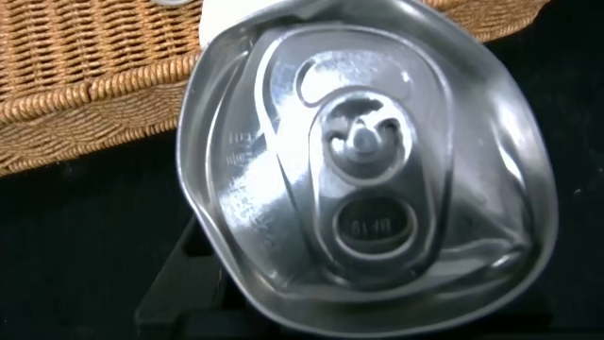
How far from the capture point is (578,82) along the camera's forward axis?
0.202m

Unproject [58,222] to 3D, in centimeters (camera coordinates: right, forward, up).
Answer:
(-14.8, 18.8, -3.3)

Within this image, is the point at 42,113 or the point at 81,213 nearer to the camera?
the point at 42,113

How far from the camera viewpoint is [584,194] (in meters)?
0.191

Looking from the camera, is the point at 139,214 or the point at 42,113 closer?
the point at 42,113

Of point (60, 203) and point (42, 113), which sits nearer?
point (42, 113)

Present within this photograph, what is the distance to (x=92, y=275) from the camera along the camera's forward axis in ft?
0.603

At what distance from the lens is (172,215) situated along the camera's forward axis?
0.620 feet

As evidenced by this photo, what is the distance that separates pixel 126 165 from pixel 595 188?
29.8cm

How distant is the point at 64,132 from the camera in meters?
0.162

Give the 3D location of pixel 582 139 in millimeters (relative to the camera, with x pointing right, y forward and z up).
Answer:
(186, 196, 19)

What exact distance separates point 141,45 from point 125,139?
6.1 cm

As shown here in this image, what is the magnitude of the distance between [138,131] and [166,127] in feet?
0.055

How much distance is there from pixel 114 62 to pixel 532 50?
0.910 feet

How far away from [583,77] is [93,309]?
346mm

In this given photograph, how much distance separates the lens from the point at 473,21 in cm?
17.5

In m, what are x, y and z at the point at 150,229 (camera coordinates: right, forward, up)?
(-0.090, 0.188, -0.038)

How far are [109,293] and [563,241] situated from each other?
28.0 cm

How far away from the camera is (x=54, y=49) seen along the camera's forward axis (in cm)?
19.4

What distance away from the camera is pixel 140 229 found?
0.616 feet

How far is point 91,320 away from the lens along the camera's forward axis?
180 mm
